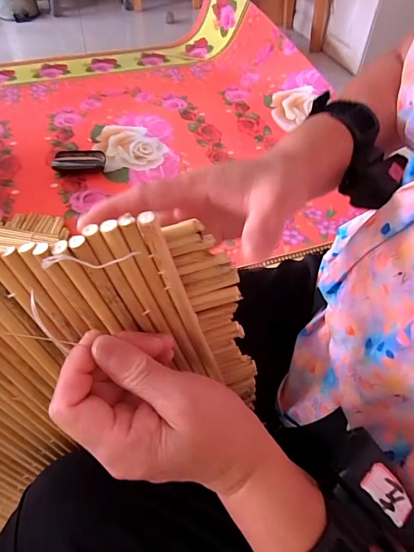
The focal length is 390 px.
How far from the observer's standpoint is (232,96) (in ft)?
4.821

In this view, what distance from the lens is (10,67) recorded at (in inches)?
62.00

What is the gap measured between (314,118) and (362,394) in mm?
219

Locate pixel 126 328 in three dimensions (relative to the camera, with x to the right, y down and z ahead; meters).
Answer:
(-0.050, 0.033, 0.241)

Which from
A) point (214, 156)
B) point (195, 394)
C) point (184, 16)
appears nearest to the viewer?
point (195, 394)

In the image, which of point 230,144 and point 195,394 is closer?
point 195,394

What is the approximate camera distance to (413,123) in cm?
30.6

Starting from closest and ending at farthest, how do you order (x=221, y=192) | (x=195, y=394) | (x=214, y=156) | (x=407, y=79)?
(x=195, y=394) < (x=221, y=192) < (x=407, y=79) < (x=214, y=156)

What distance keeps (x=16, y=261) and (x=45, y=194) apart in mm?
1001

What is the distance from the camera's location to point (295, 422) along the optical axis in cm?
38.0

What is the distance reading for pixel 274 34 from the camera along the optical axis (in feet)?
4.984

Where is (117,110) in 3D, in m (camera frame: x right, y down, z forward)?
(-0.331, -0.615, 1.398)

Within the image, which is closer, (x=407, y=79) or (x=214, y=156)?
(x=407, y=79)

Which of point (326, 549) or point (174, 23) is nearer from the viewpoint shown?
point (326, 549)

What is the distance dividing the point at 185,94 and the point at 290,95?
15.69 inches

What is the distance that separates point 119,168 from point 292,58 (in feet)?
2.583

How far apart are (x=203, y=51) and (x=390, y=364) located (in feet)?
5.883

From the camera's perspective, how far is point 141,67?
63.89 inches

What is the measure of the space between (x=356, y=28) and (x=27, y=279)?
2.055m

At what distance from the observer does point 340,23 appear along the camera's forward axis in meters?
1.707

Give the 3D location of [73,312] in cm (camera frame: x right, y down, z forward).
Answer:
(-7.8, 2.1, 22.4)

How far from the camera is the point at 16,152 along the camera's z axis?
121.0 centimetres

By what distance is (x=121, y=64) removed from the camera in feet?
5.348
